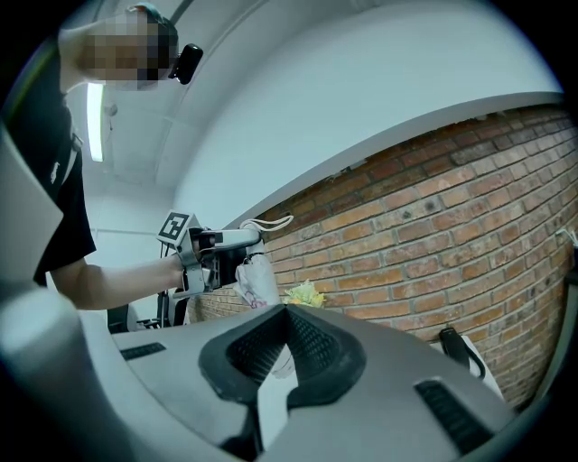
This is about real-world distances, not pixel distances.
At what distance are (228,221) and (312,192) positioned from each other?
469mm

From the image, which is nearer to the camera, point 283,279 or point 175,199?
point 283,279

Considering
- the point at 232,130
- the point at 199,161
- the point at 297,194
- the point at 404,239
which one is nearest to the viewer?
the point at 404,239

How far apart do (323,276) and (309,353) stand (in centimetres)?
46.7

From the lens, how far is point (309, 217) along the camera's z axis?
0.570 metres

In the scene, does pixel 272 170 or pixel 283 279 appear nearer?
pixel 272 170

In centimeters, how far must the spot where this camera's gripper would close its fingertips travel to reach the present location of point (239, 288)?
12.7

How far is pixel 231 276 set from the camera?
0.812ft

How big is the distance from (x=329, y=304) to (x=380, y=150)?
1.918 ft

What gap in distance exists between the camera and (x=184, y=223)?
0.662ft

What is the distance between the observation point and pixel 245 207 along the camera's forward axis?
62.6cm

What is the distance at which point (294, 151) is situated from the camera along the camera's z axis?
46.4cm

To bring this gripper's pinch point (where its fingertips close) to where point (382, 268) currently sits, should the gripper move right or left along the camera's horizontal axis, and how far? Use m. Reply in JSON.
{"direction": "right", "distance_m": 0.308}

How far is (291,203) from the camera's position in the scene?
0.629 m

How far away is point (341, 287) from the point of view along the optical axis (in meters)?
0.466

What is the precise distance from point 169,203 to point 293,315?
3.238 meters

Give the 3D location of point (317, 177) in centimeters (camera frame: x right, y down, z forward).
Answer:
(10.0, -20.3, 47.1)

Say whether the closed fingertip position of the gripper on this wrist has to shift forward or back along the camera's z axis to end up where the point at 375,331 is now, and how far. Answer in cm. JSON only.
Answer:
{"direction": "back", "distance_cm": 4.9}

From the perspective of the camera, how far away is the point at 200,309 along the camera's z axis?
1.323 metres

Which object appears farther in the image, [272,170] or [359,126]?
[272,170]

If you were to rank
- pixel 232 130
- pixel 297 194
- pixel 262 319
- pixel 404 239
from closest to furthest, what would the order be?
pixel 262 319
pixel 404 239
pixel 297 194
pixel 232 130

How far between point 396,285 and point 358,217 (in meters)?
0.258

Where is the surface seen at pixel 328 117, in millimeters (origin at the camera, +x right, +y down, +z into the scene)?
(134, -403, 384)

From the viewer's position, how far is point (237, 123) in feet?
2.593

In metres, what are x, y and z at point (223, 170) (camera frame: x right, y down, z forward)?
(-0.449, -0.427, 0.823)

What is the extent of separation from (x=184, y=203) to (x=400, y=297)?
2.158 m

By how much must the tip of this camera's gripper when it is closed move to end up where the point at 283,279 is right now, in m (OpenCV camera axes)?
(-0.026, 0.169, 0.528)
